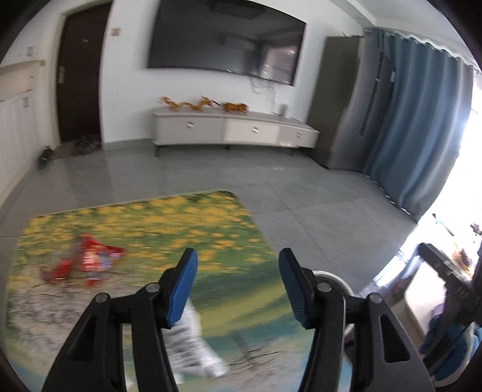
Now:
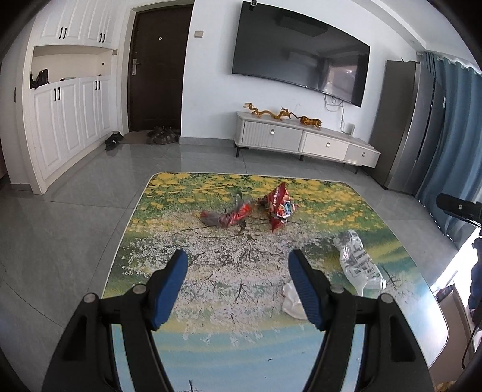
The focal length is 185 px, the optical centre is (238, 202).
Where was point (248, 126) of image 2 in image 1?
[164, 123]
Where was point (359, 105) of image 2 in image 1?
[293, 85]
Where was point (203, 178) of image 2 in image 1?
[58, 220]
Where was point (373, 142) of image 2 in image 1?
[310, 121]
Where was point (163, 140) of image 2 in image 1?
[87, 150]
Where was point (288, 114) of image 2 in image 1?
[209, 102]
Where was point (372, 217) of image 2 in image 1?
[252, 244]
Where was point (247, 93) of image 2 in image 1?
[167, 87]
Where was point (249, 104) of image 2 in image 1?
[165, 98]
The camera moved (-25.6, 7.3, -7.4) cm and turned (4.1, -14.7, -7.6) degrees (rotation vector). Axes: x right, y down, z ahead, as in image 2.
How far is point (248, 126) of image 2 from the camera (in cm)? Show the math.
In image 1: (164, 123)
Lens distortion: too large to triangulate
Depth by eye ≈ 158.7 cm
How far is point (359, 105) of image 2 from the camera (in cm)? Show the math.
In image 1: (293, 85)
Lens distortion: too large to triangulate
Depth by eye ≈ 166.0 cm
